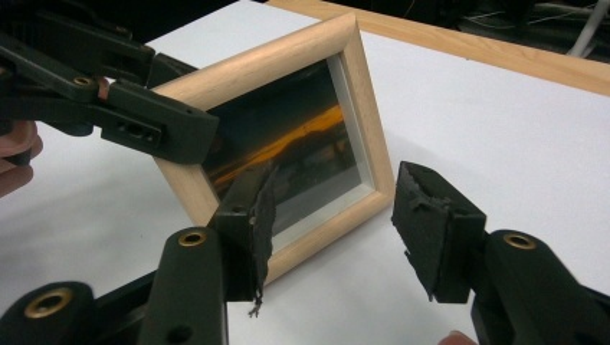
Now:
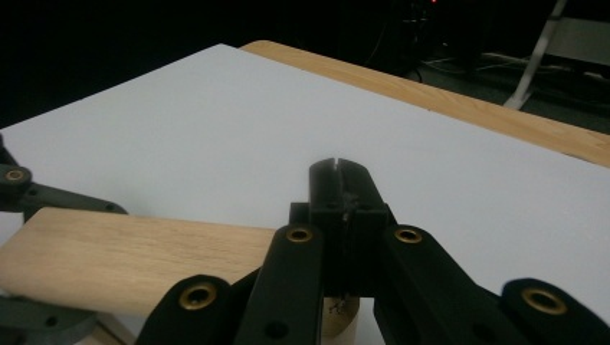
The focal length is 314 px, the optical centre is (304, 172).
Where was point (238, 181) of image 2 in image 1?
hidden
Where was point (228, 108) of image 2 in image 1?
hidden
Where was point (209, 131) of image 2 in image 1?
hidden
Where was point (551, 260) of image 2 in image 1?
[604, 219]
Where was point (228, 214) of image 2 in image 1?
hidden
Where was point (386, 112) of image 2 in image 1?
[418, 63]
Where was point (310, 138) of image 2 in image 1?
hidden
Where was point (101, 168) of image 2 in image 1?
hidden
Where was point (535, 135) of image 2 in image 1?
[596, 84]
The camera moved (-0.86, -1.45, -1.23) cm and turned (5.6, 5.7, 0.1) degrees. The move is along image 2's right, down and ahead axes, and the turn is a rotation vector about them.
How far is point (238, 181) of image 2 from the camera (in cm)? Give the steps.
Match in image 1: hidden, so can't triangulate
Depth ≈ 29.8 cm
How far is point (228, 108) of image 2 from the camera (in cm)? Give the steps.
Match in image 1: hidden, so can't triangulate
Depth ≈ 40.1 cm
